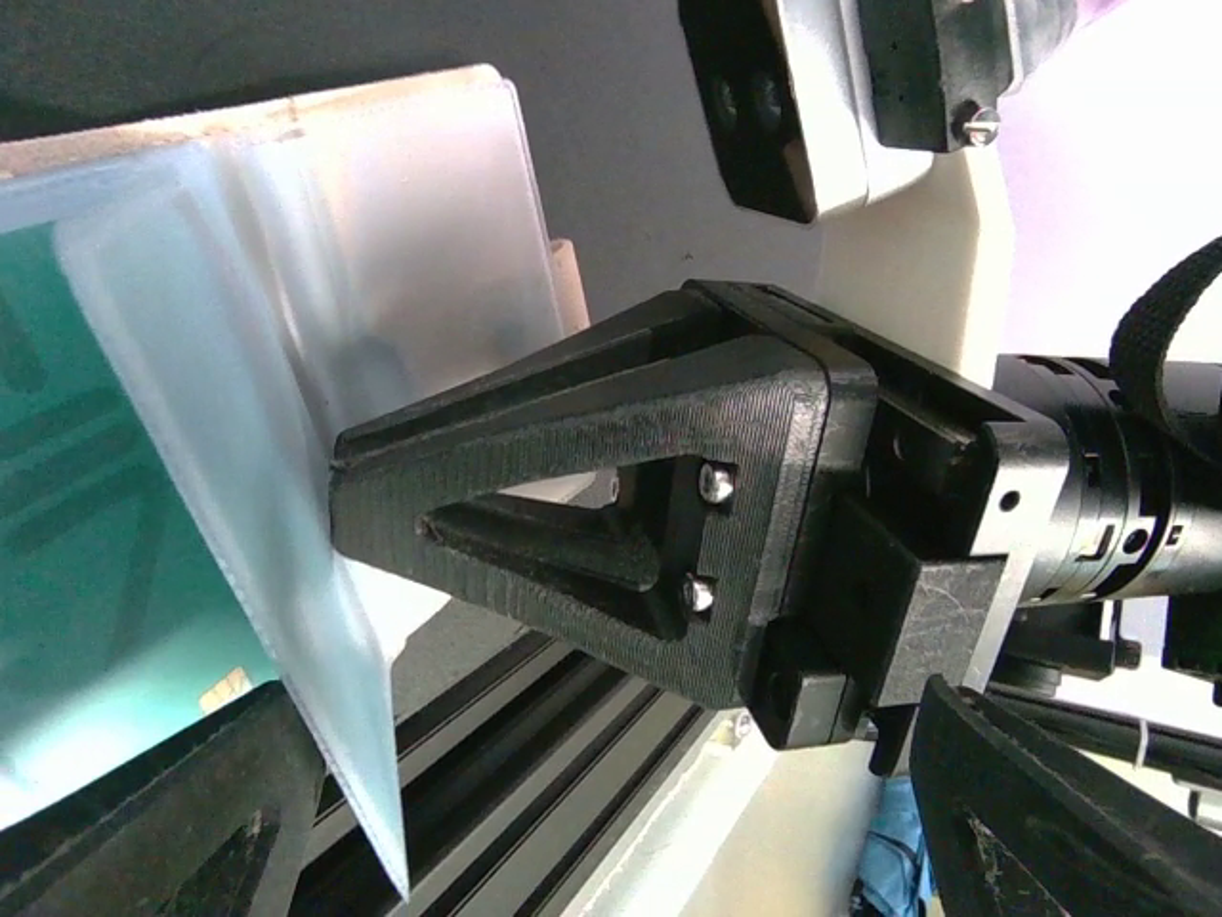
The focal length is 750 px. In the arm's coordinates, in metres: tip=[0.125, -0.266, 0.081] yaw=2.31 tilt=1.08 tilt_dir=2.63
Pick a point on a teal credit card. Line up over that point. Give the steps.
Teal credit card: pixel (128, 639)
Going straight down, the gripper lands at: (261, 616)
Gap right in the picture ≈ -0.021 m
Gap up in the picture ≈ 0.003 m
Picture right, in the arm's axes = (cos(yaw), sin(yaw)) = (cos(2.31), sin(2.31)) = (-0.674, 0.739)
Picture up, in the arm's axes = (-sin(yaw), cos(yaw)) = (-0.739, -0.674)
Move = gap right × picture right + gap up × picture up = -0.021 × (-0.674, 0.739) + 0.003 × (-0.739, -0.674) = (0.012, -0.018) m
Target = tip + move = (0.125, -0.266) + (0.012, -0.018) = (0.137, -0.284) m
Length of the move = √(0.012² + (-0.018)²) = 0.022 m
Already lined up (within 0.02 m)? 0.022 ≥ 0.02, so no
